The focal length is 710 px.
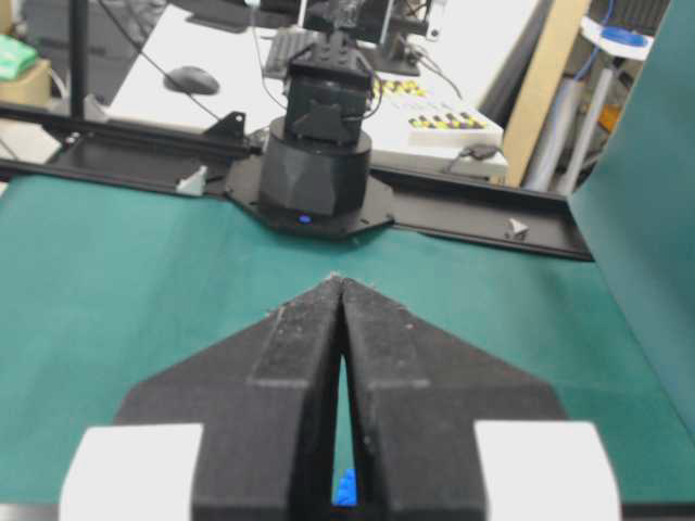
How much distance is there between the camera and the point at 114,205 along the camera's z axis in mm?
752

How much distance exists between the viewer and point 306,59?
685 mm

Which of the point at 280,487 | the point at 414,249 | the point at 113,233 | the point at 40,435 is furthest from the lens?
the point at 414,249

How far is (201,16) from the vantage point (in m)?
1.497

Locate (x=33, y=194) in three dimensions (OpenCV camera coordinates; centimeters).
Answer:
(-32.5, -8.0, 74.0)

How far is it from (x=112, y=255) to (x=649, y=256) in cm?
49.5

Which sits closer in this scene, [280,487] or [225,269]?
[280,487]

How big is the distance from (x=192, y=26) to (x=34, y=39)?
5.191ft

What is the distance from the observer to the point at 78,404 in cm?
50.0

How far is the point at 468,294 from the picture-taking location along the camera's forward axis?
2.385 feet

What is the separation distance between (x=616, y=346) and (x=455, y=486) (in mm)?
666

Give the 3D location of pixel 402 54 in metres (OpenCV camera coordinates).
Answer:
(0.118, -0.430, 1.403)

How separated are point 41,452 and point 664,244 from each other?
51.8cm

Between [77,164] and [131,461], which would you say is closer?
[131,461]

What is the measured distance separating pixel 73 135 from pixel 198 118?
0.183m

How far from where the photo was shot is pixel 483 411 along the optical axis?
0.276 ft

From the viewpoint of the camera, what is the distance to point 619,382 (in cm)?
64.1

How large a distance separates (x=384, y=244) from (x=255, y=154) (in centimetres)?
24.3

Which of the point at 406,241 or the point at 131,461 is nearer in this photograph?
the point at 131,461

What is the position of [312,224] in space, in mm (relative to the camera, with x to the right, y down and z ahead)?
(-33, -50, 757)

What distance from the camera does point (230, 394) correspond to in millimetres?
88

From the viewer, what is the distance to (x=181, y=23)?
4.699 ft

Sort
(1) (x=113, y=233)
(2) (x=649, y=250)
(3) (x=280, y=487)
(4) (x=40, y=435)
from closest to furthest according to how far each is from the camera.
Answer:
(3) (x=280, y=487), (4) (x=40, y=435), (2) (x=649, y=250), (1) (x=113, y=233)
